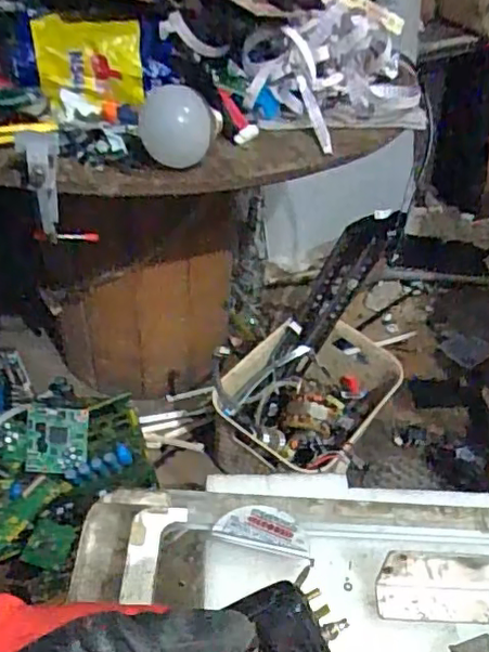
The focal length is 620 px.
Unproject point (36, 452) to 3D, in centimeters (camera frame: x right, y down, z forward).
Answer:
(-29.2, 18.4, 87.1)

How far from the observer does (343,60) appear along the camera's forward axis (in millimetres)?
764

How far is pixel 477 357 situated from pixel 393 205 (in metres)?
0.370

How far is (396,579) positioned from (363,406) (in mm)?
529

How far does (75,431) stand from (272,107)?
0.482m

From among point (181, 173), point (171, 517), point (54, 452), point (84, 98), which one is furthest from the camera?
point (54, 452)

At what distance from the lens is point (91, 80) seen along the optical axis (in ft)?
2.274

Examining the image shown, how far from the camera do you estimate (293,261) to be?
1429 millimetres

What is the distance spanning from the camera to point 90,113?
69.8cm

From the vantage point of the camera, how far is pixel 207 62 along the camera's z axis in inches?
28.03

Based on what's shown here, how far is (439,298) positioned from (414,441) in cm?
48.3

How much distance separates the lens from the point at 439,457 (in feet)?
3.248

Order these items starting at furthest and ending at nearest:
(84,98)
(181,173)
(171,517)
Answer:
(84,98)
(181,173)
(171,517)

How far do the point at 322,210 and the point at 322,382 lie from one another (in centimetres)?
51.5

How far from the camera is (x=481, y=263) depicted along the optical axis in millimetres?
1497

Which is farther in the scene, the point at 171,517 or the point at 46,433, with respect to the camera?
the point at 46,433

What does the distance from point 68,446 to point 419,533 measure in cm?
53.0

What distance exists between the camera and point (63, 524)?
2.709 ft

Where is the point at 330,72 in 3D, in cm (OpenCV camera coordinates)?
(9.7, -26.1, 77.5)

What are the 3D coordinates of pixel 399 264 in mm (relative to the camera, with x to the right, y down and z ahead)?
(341, -114, 1415)

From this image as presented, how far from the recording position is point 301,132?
2.374 feet

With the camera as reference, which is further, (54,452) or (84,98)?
(54,452)
